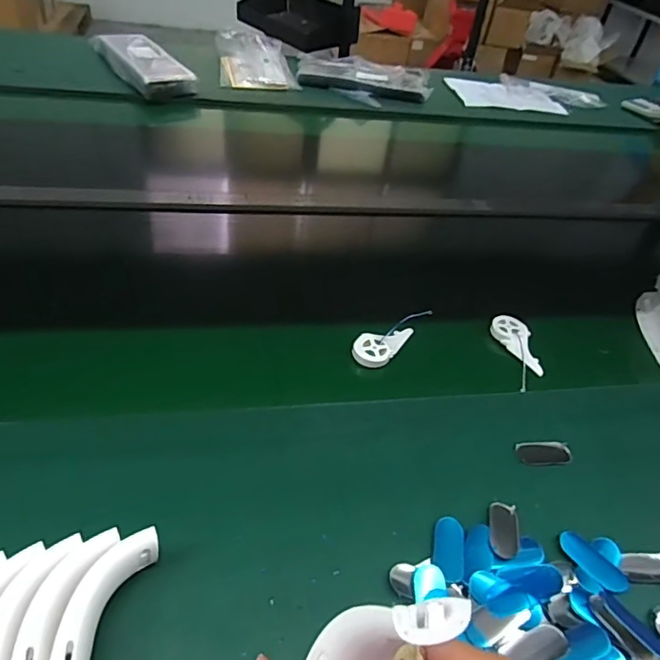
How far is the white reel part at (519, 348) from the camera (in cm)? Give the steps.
Opposite edges: (490, 322), (526, 389)
Real size ~ 9.6 cm
Apparent size = sqrt((526 - 490)**2 + (389 - 322)**2) = 76 px
Focal length ~ 520 px
Depth = focal length * real size / apparent size = 520 * 9.6 / 76 = 65.7 cm
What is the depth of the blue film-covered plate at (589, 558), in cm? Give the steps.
Opposite edges: (565, 531), (620, 593)
Real size ~ 7.2 cm
Apparent size = sqrt((620 - 565)**2 + (593 - 531)**2) = 83 px
Depth = focal length * real size / apparent size = 520 * 7.2 / 83 = 45.1 cm
